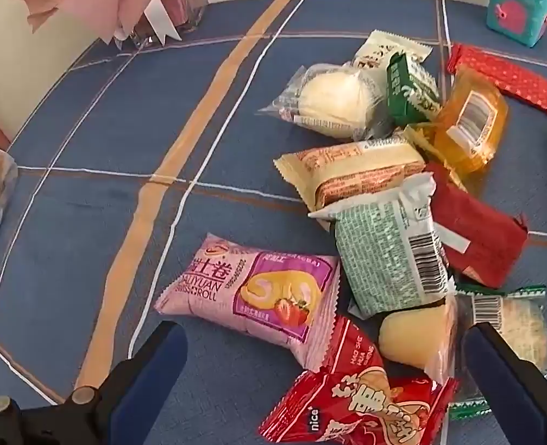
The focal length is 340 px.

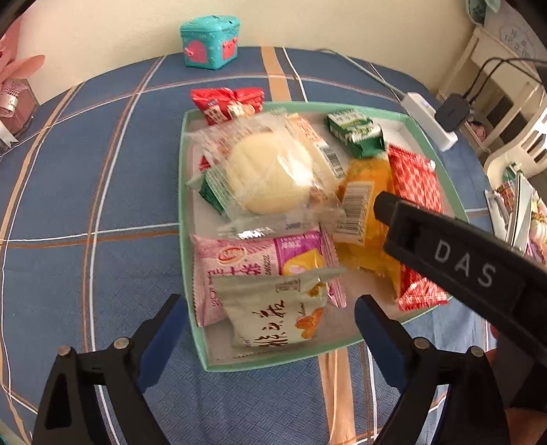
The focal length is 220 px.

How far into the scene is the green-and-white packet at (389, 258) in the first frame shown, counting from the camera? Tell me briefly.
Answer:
Looks like 15.7 cm.
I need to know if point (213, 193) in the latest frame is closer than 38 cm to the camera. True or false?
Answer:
true
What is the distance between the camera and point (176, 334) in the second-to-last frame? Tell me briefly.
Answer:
10.0 cm, roughly.
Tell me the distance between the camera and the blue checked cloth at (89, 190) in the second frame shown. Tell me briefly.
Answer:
Maybe 18.2 cm.
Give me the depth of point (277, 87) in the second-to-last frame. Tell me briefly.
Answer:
It's about 30.4 cm away.
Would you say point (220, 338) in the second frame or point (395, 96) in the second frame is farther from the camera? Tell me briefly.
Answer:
Farther: point (395, 96) in the second frame
